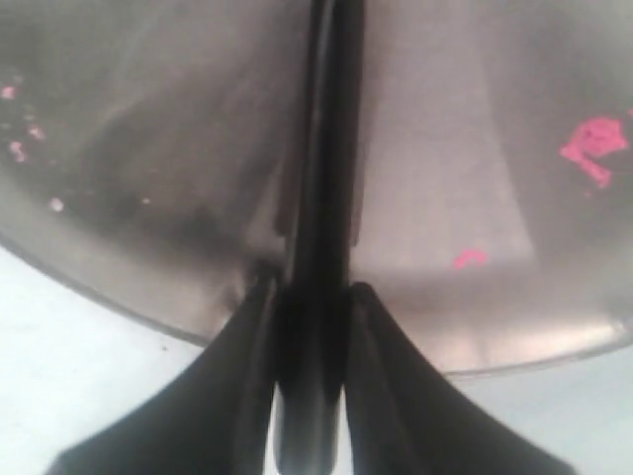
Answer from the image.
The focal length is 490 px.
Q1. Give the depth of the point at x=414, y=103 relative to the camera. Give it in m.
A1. Maybe 0.114 meters.

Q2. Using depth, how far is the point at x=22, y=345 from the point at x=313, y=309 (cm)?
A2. Best guess: 8.9 centimeters.

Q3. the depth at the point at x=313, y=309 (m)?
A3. The depth is 0.116 meters.

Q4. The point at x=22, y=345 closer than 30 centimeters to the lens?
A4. yes

